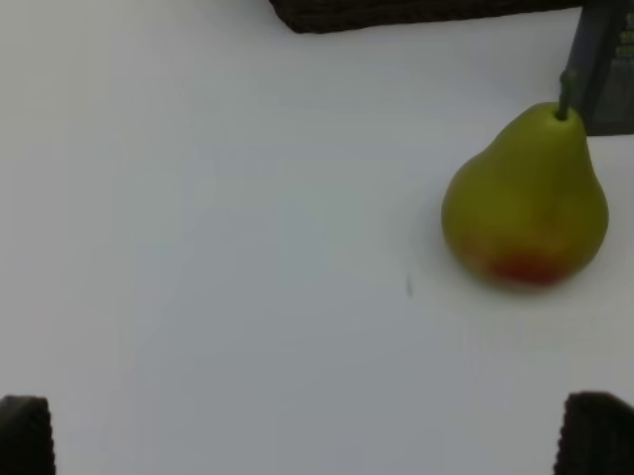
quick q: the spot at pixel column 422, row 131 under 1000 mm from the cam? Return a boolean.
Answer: true
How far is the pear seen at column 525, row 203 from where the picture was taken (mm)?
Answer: 332 mm
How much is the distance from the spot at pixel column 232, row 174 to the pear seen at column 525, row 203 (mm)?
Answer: 154 mm
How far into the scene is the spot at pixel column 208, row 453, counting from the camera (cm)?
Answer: 33 cm
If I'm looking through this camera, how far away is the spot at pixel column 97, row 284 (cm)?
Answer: 37 cm
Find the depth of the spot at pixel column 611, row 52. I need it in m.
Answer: 0.38 m
